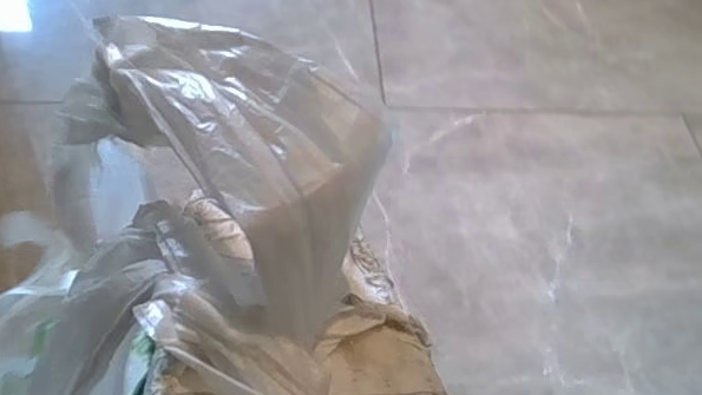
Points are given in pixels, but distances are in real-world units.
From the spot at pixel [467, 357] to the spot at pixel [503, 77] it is 486 mm.
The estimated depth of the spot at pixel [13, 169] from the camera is 944 mm.
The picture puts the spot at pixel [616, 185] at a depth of 1048 mm.
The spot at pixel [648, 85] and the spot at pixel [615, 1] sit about 206 mm from each other.
